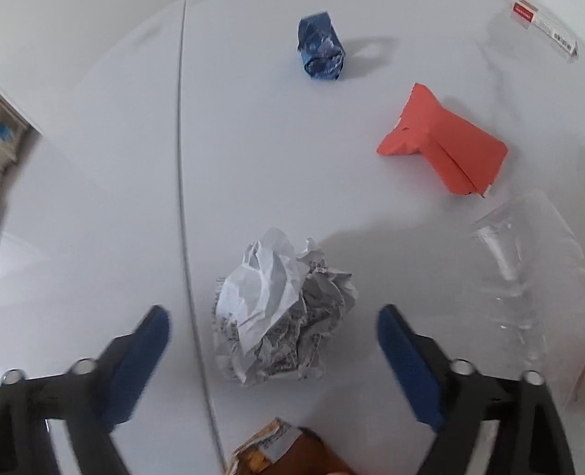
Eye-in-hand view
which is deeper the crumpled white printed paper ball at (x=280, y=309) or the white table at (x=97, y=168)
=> white table
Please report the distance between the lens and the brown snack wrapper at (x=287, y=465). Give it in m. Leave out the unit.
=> 0.096
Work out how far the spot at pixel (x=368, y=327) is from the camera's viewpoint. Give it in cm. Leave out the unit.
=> 13.4
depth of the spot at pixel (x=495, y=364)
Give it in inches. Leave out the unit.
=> 4.7
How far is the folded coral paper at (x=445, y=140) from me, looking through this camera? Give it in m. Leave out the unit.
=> 0.138
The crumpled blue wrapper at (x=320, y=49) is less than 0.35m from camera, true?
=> yes
